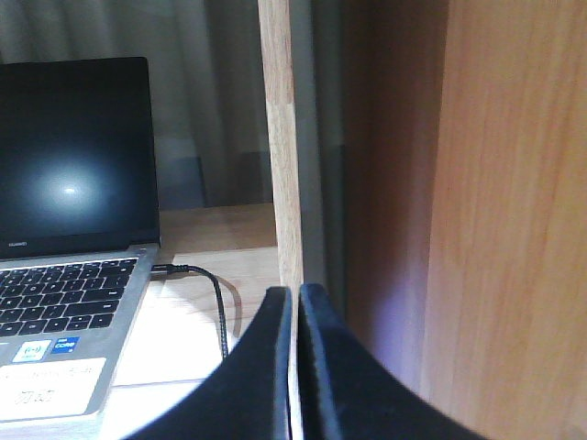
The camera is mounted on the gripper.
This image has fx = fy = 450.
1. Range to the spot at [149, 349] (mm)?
about 389 mm
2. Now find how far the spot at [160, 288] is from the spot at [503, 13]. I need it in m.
about 0.381 m
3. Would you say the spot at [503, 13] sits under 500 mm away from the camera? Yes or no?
yes
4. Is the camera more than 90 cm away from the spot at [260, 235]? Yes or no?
no
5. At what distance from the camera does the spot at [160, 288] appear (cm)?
about 46.3 cm
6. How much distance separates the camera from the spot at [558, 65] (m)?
about 0.268 m
